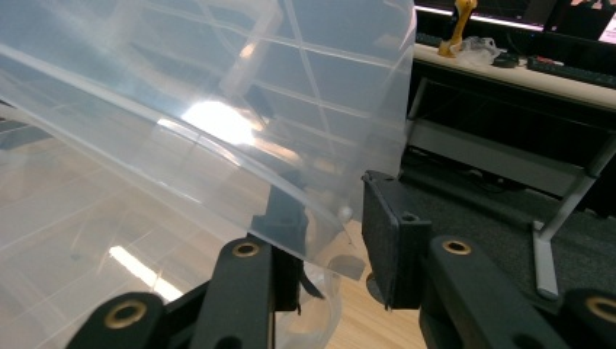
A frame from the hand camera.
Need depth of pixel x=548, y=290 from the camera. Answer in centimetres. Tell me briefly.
From the viewpoint of this photo, pixel x=548, y=290 is 119.8 centimetres away.

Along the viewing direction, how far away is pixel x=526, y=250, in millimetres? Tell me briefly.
The z-distance from the camera to pixel x=526, y=250 is 1413 millimetres.

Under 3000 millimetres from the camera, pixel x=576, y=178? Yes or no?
yes

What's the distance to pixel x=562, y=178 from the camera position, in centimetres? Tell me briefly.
Pixel x=562, y=178 lies at roughly 133.7 centimetres from the camera.

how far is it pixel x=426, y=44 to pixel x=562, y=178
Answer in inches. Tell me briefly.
Measured in 3D, the distance from pixel x=426, y=44 to pixel x=562, y=178 is 32.5 inches.

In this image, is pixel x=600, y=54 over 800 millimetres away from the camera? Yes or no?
yes

